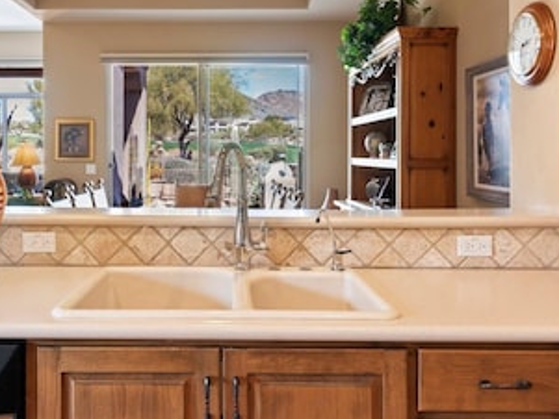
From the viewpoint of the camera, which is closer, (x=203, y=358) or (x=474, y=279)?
(x=203, y=358)

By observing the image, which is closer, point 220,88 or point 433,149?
point 433,149

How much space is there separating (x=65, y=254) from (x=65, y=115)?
437 cm

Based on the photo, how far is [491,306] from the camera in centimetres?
145

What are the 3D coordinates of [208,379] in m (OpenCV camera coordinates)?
(-0.15, 0.35, 1.27)

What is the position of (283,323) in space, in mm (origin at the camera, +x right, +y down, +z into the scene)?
(3, 237, 1275)

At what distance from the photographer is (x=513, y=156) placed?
2133 mm

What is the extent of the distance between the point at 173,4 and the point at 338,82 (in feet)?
6.03

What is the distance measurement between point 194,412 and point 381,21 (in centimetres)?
305

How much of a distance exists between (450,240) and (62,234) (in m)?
1.20

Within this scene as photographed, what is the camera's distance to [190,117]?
19.2 ft

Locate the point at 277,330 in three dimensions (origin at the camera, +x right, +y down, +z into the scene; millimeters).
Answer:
(-9, 248, 1253)

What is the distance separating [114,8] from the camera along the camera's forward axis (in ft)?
17.0

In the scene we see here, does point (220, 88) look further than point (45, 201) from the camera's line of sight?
Yes

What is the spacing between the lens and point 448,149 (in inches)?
131

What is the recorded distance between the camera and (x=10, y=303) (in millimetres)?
1377

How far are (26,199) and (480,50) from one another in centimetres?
452

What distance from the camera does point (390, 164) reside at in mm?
3596

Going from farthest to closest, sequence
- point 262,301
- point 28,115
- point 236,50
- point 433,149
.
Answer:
point 28,115
point 236,50
point 433,149
point 262,301

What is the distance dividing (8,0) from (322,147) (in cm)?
337

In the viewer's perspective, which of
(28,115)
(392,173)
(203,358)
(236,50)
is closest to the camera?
(203,358)

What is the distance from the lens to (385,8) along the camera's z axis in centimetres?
370

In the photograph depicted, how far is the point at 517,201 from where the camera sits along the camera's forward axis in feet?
6.99
